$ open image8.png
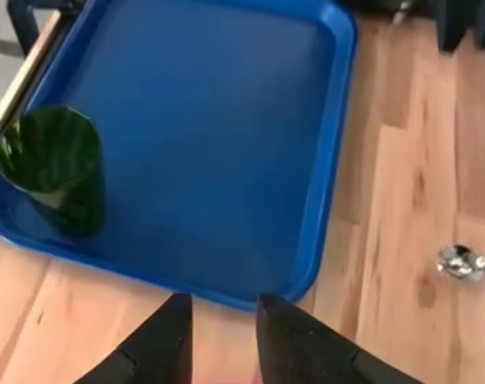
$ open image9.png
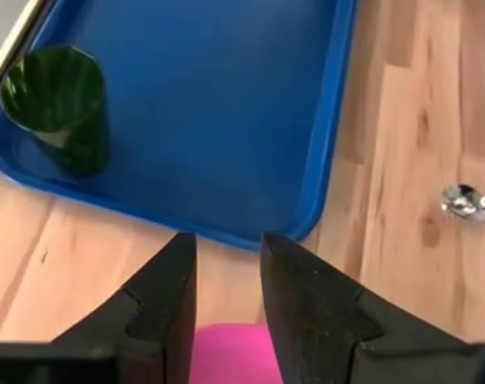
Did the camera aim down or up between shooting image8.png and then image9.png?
down

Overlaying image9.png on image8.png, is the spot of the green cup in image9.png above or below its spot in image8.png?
above

